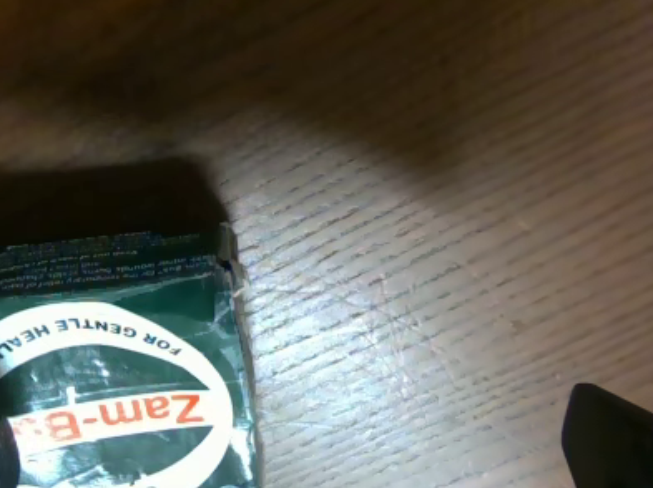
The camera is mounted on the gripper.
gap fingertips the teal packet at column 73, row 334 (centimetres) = 4
